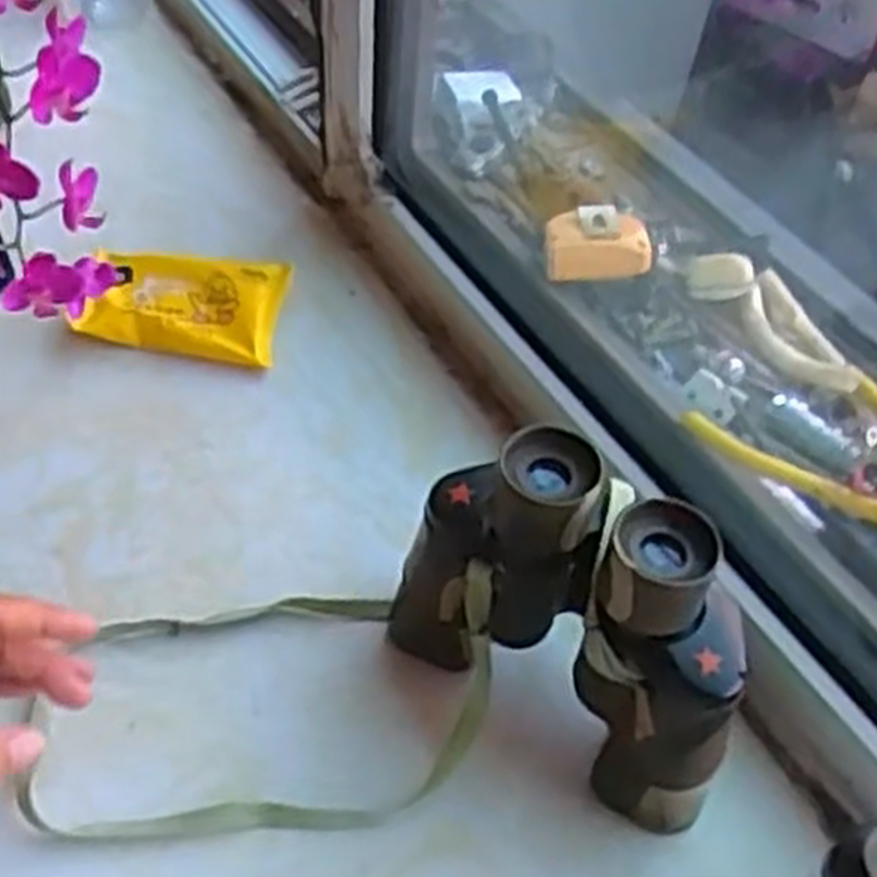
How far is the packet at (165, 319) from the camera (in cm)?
70.4
